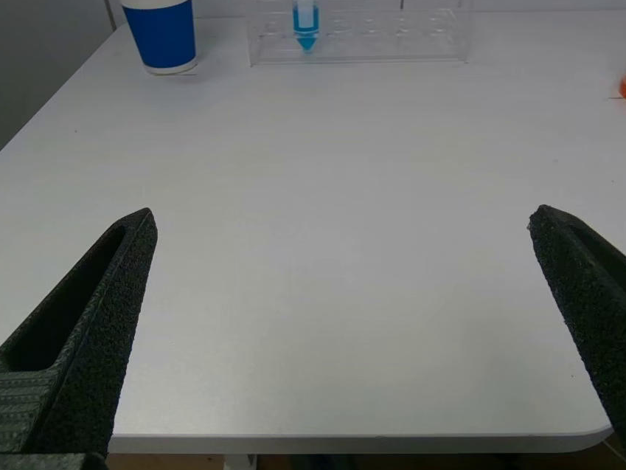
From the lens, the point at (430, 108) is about 17.3 inches away.
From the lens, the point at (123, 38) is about 24.3 inches away.
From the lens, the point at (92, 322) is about 3.3 inches away.
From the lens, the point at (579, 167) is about 14.1 inches away.
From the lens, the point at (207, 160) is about 15.1 inches away.
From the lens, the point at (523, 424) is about 8.3 inches away.
